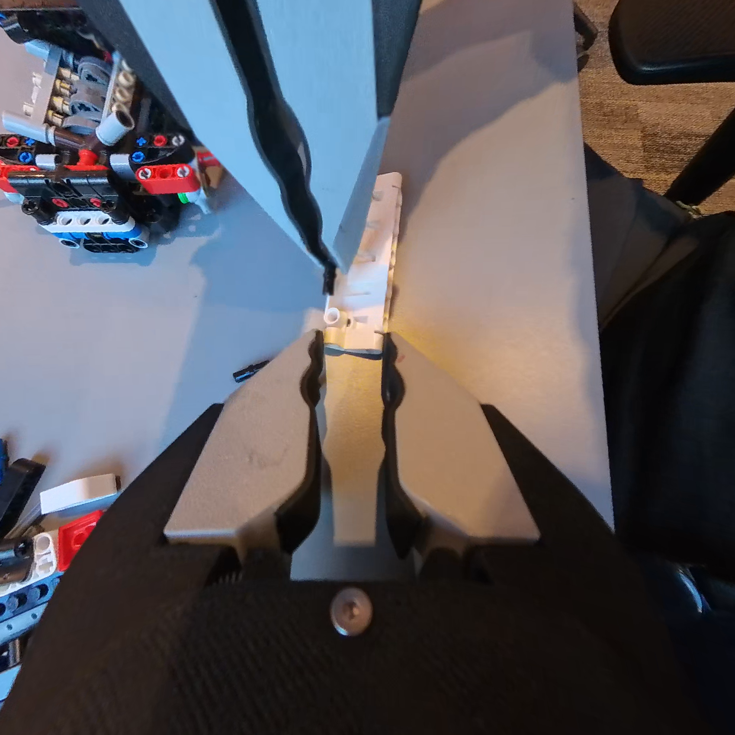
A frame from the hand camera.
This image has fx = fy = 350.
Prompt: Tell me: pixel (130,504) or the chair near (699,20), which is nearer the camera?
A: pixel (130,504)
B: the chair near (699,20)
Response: A: pixel (130,504)

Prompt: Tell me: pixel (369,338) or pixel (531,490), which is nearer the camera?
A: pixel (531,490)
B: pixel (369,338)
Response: A: pixel (531,490)

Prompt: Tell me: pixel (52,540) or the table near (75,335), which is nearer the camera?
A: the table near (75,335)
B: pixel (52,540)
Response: B: pixel (52,540)

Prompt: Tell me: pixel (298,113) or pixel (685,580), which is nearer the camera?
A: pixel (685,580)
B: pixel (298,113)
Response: B: pixel (298,113)

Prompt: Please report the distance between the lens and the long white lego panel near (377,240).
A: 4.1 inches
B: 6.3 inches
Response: B: 6.3 inches

